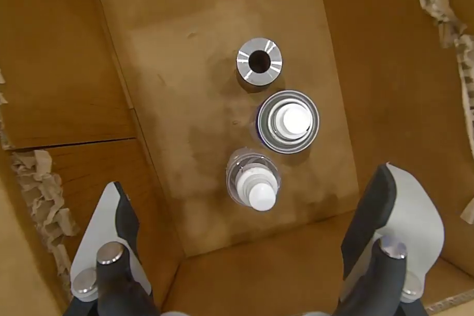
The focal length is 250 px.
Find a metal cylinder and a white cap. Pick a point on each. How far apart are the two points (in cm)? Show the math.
Metal cylinder: at (258, 56), depth: about 21.5 cm
White cap: at (293, 119), depth: about 16.4 cm
Offset across the image: about 6.6 cm
Depth offset = 21.5 - 16.4 = 5.1 cm
Total distance = sqrt(offset across the image^2 + depth offset^2) = sqrt(6.6^2 + 5.1^2) = 8.3 cm
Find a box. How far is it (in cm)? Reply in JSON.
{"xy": [106, 24], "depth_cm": 24.6}
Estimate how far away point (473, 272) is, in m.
0.16
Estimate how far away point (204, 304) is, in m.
0.22
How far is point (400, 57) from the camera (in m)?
0.17
